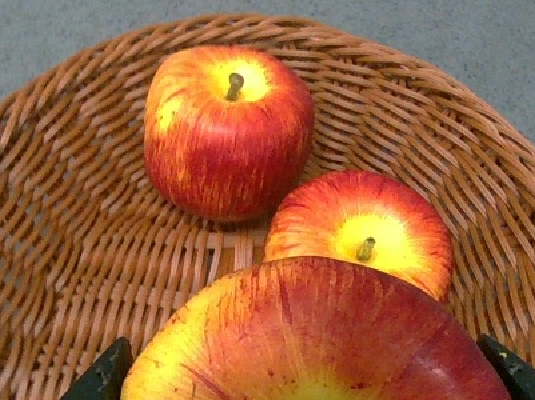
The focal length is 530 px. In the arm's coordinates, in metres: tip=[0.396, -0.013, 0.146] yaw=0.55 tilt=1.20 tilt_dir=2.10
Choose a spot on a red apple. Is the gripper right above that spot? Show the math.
Red apple: at (312, 346)
Spot straight below the gripper: (291, 345)
Offset right in the picture ≈ -0.001 m
Offset up in the picture ≈ -0.012 m
Picture right, in the arm's axes = (cos(yaw), sin(yaw)) = (cos(0.55), sin(0.55)) = (0.853, 0.523)
Picture up, in the arm's axes = (-sin(yaw), cos(yaw)) = (-0.523, 0.853)
Move = offset right × picture right + offset up × picture up = -0.001 × (0.853, 0.523) + (-0.012) × (-0.523, 0.853) = (0.005, -0.011) m
Target = tip + move = (0.396, -0.013) + (0.005, -0.011) = (0.401, -0.024) m
Distance to move = √(0.005² + (-0.011)²) = 0.012 m
Lined up (within 0.02 m)? 0.012 < 0.02, so yes
